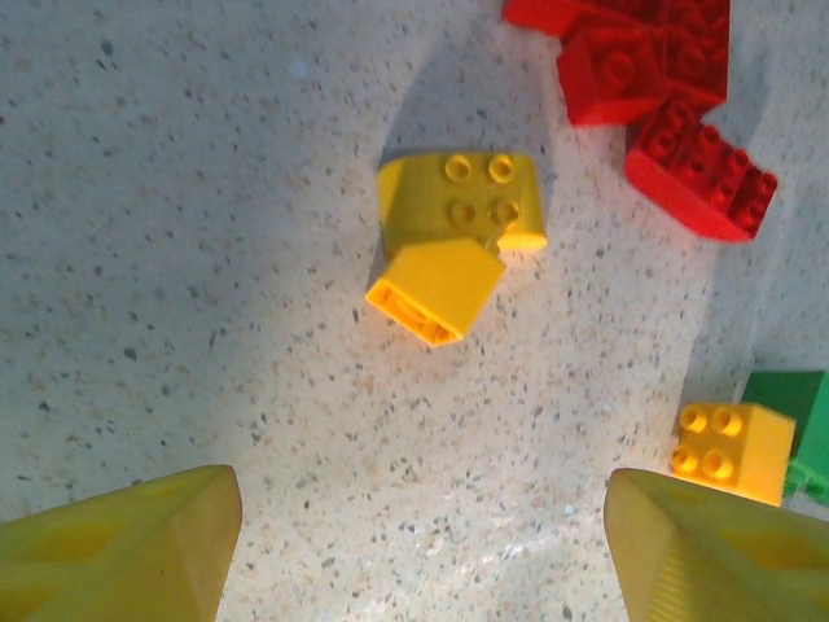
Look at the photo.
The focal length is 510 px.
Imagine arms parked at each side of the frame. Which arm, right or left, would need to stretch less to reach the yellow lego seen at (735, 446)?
right
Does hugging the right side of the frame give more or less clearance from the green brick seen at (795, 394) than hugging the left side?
less
